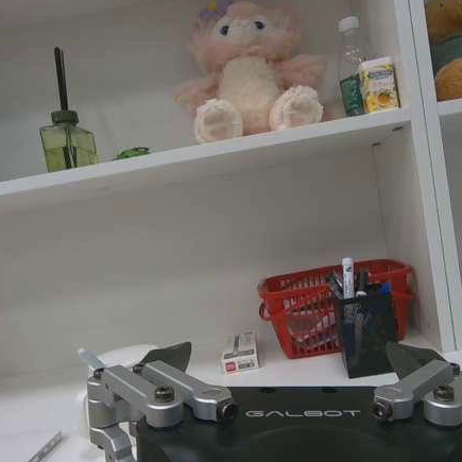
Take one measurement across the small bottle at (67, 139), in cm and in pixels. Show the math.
True size ≈ 7.9 cm
Opposite edges: (43, 144), (92, 134)
Size in the image = √((92 - 43)² + (144 - 134)²) = 50 px
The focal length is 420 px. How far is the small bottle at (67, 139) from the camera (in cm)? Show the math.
Depth = focal length · true size / size in the image = 420 · 7.9 / 50 = 66.4 cm
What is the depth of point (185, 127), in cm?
79.6
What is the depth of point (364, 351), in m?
0.557
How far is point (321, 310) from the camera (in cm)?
64.2
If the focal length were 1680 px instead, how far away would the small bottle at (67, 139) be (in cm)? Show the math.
Depth = focal length · true size / size in the image = 1680 · 7.9 / 50 = 265.4 cm
